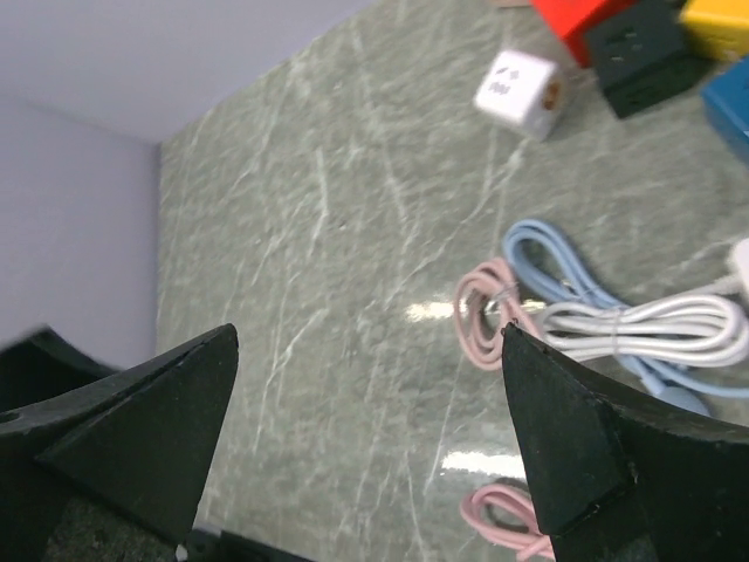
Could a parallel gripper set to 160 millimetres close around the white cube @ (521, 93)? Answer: yes
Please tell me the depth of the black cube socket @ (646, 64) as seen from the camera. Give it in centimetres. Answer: The black cube socket @ (646, 64) sits about 33.1 centimetres away.
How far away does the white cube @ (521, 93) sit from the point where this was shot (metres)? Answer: That's 0.388 metres.
